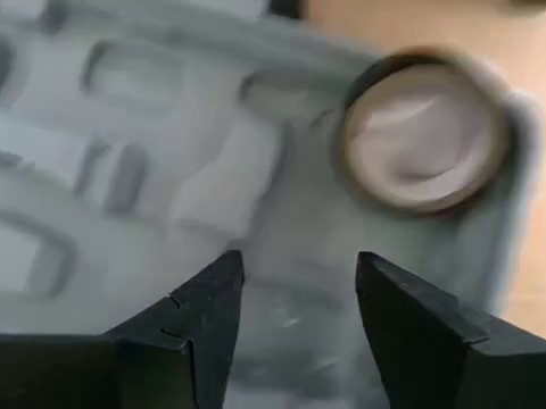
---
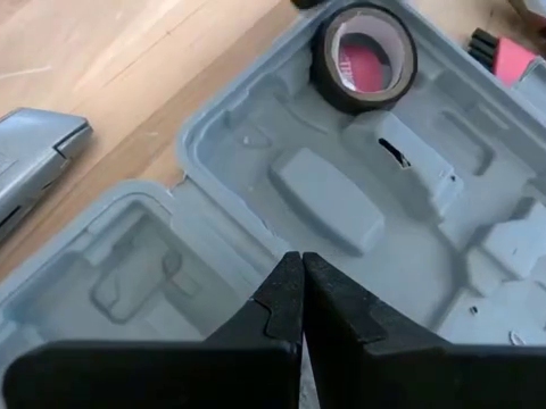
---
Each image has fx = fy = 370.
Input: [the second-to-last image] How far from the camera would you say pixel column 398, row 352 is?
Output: 0.080 m
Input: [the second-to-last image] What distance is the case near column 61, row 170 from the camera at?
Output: 0.120 m
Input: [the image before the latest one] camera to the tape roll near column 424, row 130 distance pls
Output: 0.109 m
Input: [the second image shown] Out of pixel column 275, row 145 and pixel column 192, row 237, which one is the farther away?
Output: pixel column 275, row 145
